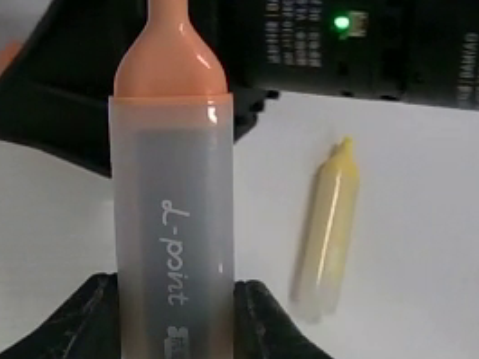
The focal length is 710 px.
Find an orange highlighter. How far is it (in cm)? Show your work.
Pixel: (170, 107)
Edges: (116, 227), (232, 227)
Size in pixels = 232 − 116 = 116 px
Physical size ≈ 2.3 cm
Distance from the camera = focal length × physical size ÷ size in pixels = 710 × 2.3 ÷ 116 = 14.1 cm
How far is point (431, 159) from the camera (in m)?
0.44
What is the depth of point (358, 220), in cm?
39.9
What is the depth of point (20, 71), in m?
0.25
